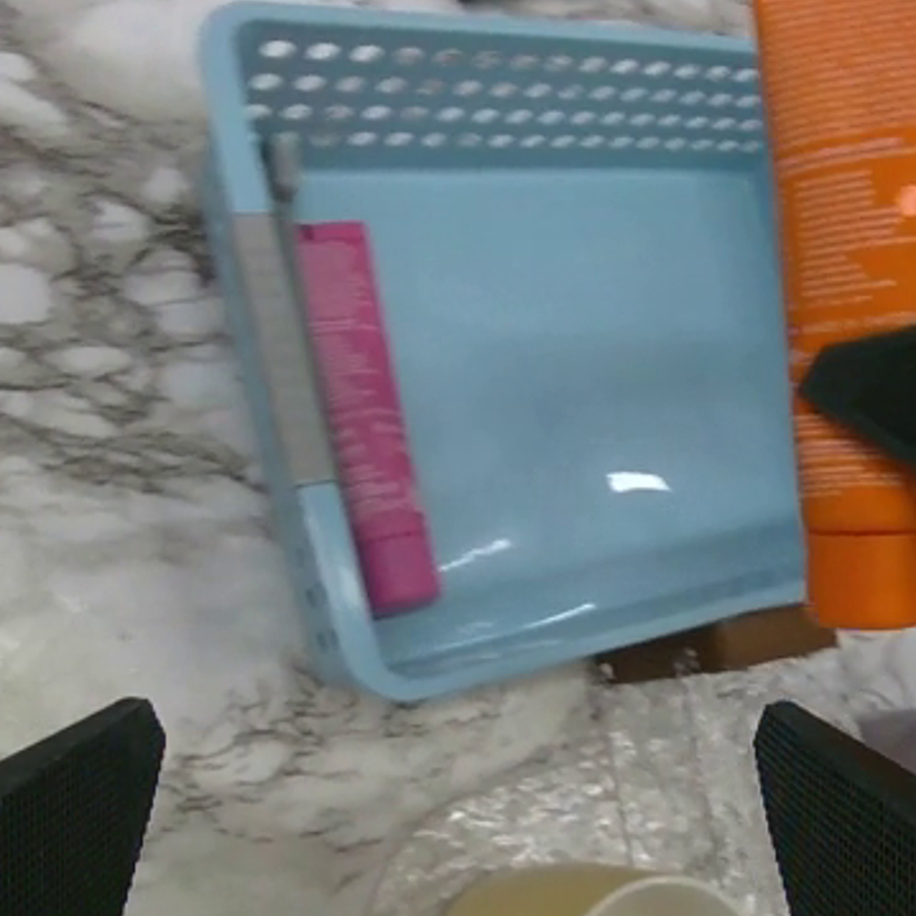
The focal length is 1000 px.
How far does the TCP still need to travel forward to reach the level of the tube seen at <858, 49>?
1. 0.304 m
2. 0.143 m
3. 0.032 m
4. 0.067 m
2
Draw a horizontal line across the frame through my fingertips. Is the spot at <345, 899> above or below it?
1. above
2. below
2
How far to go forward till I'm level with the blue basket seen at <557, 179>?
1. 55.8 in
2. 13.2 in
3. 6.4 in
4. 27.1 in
2
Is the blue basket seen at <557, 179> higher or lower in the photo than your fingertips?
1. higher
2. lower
1
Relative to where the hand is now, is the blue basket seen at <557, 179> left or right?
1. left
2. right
2
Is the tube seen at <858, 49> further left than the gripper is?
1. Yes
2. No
2
